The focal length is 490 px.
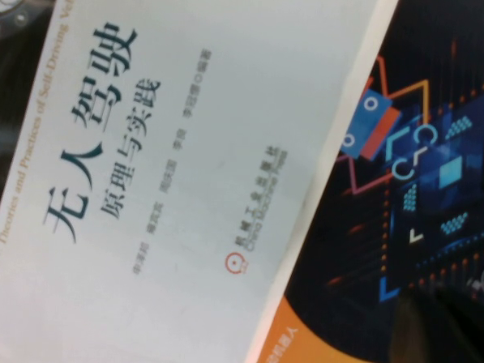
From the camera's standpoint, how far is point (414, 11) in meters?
0.150

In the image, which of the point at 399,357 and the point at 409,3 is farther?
the point at 409,3

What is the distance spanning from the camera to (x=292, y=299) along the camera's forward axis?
0.159m

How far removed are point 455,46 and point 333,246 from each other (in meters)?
0.069

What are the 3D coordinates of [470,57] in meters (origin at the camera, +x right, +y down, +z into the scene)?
(0.066, -0.036, 0.145)

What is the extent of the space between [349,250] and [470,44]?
70 mm

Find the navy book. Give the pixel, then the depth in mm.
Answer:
[415,190], 149 mm

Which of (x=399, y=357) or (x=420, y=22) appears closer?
(x=399, y=357)

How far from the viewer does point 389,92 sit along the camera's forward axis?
0.498 ft

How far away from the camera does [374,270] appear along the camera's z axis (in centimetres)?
15.2

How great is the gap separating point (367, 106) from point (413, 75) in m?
0.015

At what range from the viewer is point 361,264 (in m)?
0.153

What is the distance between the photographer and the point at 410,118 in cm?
15.0

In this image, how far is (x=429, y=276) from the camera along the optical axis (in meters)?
0.147

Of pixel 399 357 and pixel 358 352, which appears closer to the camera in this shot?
pixel 399 357

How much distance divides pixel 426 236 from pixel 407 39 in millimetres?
59

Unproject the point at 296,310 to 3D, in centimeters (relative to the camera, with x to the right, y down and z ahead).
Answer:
(1.8, 4.2, 15.9)

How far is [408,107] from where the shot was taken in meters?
0.150
